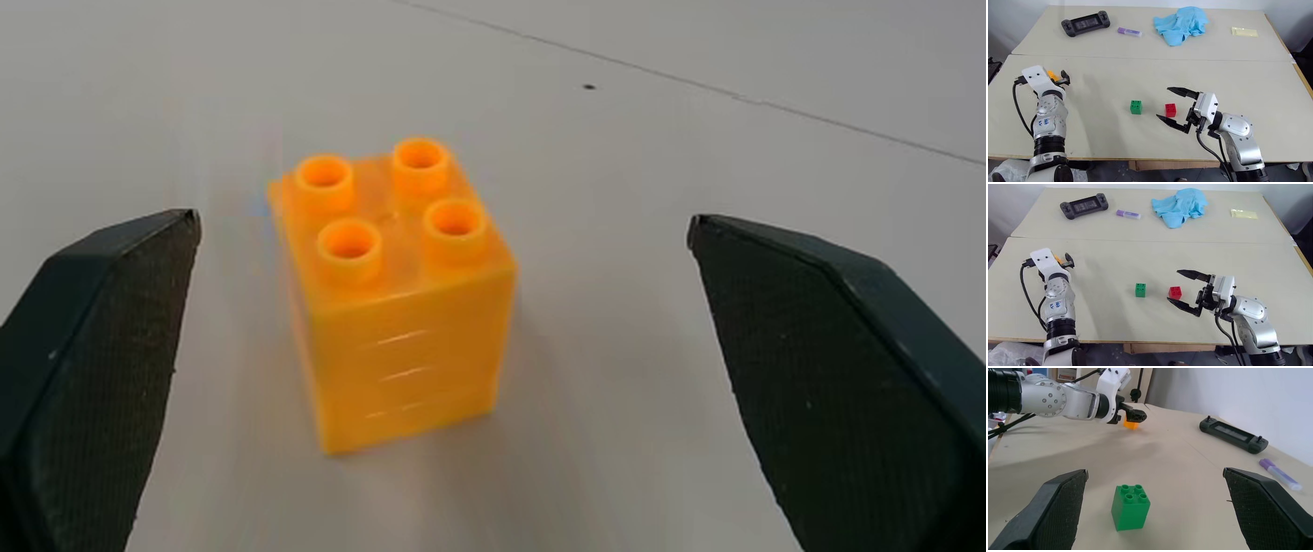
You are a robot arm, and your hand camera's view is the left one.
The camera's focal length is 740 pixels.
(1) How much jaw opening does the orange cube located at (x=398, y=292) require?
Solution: 1.2 inches
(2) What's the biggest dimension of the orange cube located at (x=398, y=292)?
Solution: About 2.0 inches, I think.
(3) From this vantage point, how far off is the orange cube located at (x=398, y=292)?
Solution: About 4.3 inches.
